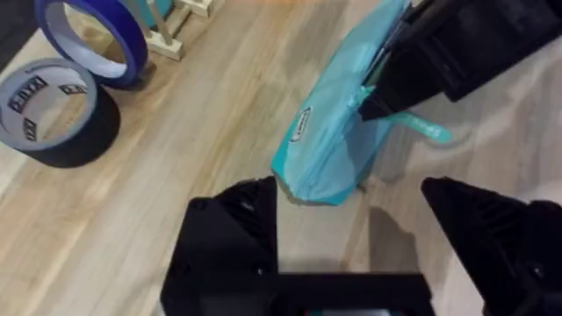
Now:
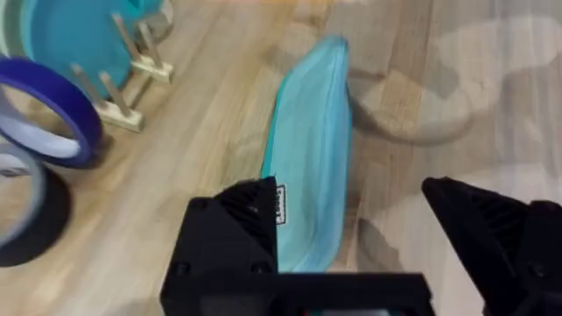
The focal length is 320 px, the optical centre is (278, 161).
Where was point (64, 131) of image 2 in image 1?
[114, 55]
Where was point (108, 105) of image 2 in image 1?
[153, 34]
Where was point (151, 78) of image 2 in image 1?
[190, 11]
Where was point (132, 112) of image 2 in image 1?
[173, 42]
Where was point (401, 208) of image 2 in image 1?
[424, 145]
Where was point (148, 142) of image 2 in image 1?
[187, 70]
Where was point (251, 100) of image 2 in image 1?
[284, 36]
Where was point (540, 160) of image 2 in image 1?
out of view
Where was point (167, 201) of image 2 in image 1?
[201, 123]
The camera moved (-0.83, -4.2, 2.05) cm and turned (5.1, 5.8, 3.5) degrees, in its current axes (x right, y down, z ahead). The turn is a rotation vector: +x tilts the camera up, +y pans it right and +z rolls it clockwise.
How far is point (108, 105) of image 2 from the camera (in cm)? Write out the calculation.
In image 1: (153, 34)
Lens distortion: small
Without the rotation = (153, 34) rotated by (-5.1, -5.8, -3.5) degrees = (112, 70)
Parallax in y = 70 - 105 = -35 px
Pixels from centre = 70 - 161 = -91 px
Depth = (focal length · move down - pixels from centre · move ahead) / parallax = (320 · (-4.2) - (-91) · 2.05) / (-35) = (-1344 - (-186.55)) / (-35) = -1157.45 / (-35) = 33.1 cm
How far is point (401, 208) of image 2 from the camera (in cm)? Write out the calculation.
In image 1: (424, 145)
Lens distortion: small
Without the rotation = (424, 145) rotated by (-5.1, -5.8, -3.5) degrees = (386, 166)
Parallax in y = 166 - 208 = -42 px
Pixels from centre = 166 - 161 = 5 px
Depth = (focal length · move down - pixels from centre · move ahead) / parallax = (320 · (-4.2) - 5 · 2.05) / (-42) = (-1344 - 10.25) / (-42) = -1354.25 / (-42) = 32.2 cm
